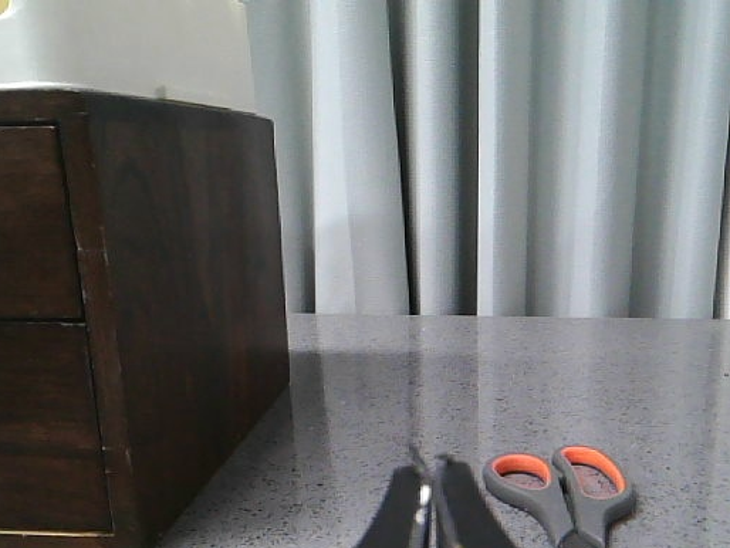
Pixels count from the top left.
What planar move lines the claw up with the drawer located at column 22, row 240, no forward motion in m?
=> 0.163 meters left and 0.004 meters up.
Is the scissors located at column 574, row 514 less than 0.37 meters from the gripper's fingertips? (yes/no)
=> Yes.
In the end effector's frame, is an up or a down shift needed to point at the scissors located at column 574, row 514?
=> Down.
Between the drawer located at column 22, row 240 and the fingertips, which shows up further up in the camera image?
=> The drawer located at column 22, row 240.
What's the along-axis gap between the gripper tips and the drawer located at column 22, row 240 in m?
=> 0.181 meters.
